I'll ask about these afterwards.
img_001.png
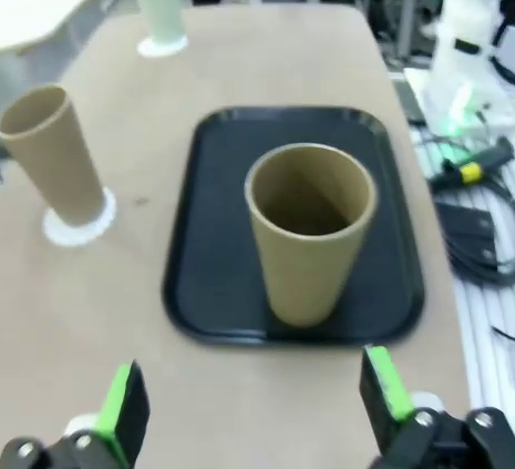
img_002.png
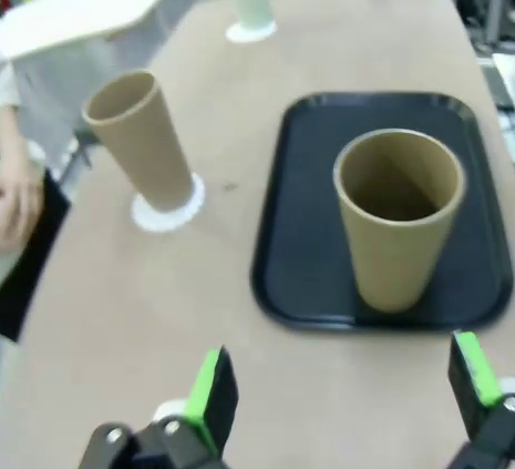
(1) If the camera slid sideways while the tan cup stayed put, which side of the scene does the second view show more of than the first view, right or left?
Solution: left
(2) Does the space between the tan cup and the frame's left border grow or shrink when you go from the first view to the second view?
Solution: grow
